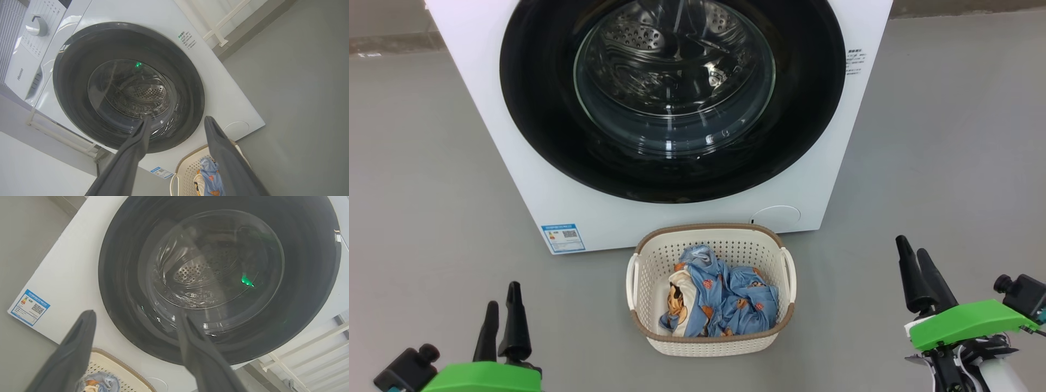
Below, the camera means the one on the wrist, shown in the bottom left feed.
less depth (the spot at x=251, y=237 vs the door at x=124, y=236): door at x=124, y=236
the spot at x=67, y=216 to the spot at x=148, y=331 depth separation (centimeters): 54.4
depth at the spot at x=30, y=289 (centimeters): 45.0
the spot at x=148, y=331 to the door at x=124, y=236 straight line (centimeters): 24.0
the spot at x=320, y=253/the spot at x=187, y=284 farther from lens: spot at x=187, y=284
true distance the spot at x=30, y=289 to the spot at x=320, y=253 (centimeters): 61.9
3D distance between the spot at x=67, y=216 and the spot at x=251, y=237 (centimeters): 100.4
depth at the spot at x=253, y=366 (centimeters): 169.3
